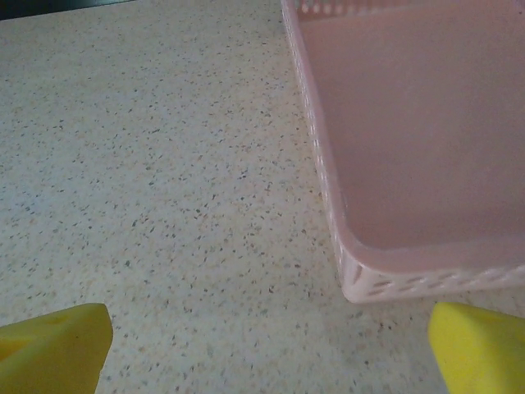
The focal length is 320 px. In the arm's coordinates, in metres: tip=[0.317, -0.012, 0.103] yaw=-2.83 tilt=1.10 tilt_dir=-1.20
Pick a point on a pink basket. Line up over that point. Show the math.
Pink basket: pixel (413, 84)
Where the gripper would land: (288, 371)
Offset right in the picture ≈ 0.120 m
Offset up in the picture ≈ 0.219 m
Picture right, in the arm's axes = (cos(yaw), sin(yaw)) = (cos(-2.83), sin(-2.83)) = (-0.952, -0.307)
Picture up, in the arm's axes = (-sin(yaw), cos(yaw)) = (0.307, -0.952)
Move = offset right · picture right + offset up · picture up = 0.120 · (-0.952, -0.307) + 0.219 · (0.307, -0.952) = (-0.047, -0.245) m
Target = tip + move = (0.317, -0.012) + (-0.047, -0.245) = (0.270, -0.257) m
Length of the move = √((-0.047)² + (-0.245)²) = 0.249 m
Lined up already (within 0.02 m)? 0.249 ≥ 0.02, so no
